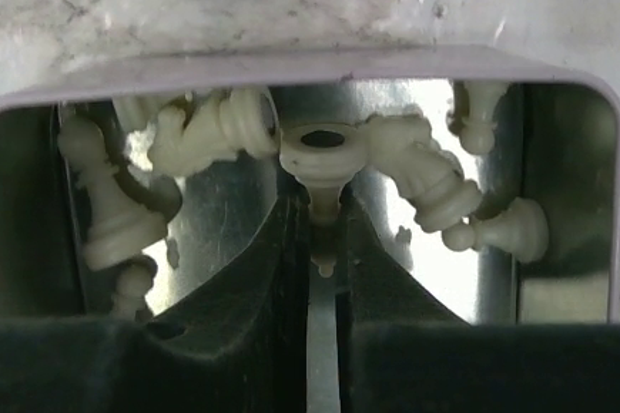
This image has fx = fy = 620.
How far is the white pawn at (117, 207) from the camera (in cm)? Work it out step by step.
True size ≈ 3.1 cm
Endpoints: (99, 128), (129, 259)
Size in pixels = sqrt((129 - 99)^2 + (259 - 128)^2) = 134 px
Distance = focal length * true size / size in pixels = 620 * 3.1 / 134 = 14.3 cm
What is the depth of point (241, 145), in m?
0.137
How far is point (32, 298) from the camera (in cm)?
12.2
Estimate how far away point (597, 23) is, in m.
0.156
